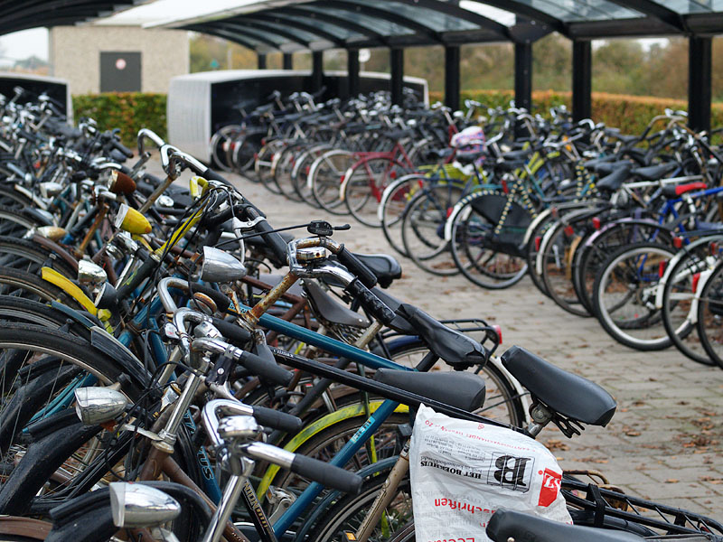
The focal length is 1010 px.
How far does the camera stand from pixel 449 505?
238 cm

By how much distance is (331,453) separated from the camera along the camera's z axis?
3195 mm

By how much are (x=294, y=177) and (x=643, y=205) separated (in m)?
7.04

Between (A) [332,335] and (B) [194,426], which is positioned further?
(A) [332,335]

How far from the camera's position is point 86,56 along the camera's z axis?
3091 cm

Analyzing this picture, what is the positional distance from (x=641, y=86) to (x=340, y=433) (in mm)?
35221

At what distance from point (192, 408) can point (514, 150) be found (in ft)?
23.7

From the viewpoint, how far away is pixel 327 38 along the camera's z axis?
59.6ft

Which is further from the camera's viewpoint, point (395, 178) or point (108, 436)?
point (395, 178)

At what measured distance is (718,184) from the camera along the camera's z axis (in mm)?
7586

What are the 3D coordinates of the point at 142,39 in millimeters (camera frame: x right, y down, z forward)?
(-6785, -7177, 31203)

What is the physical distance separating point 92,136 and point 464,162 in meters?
3.46

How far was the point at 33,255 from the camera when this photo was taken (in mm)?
4871

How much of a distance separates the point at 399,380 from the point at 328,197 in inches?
419

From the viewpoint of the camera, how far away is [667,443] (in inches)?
195

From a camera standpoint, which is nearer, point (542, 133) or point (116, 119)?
point (542, 133)

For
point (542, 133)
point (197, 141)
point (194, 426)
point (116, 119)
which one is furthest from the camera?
point (116, 119)

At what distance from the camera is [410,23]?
14000 mm

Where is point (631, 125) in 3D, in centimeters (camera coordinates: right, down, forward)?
(583, -315, 2177)

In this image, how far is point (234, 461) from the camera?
1792mm

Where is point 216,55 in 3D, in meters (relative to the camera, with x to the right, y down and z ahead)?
(-8.48, -12.60, 58.94)

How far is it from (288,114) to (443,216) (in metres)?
8.70

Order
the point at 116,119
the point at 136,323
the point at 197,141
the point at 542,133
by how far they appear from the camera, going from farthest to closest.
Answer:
the point at 116,119
the point at 197,141
the point at 542,133
the point at 136,323
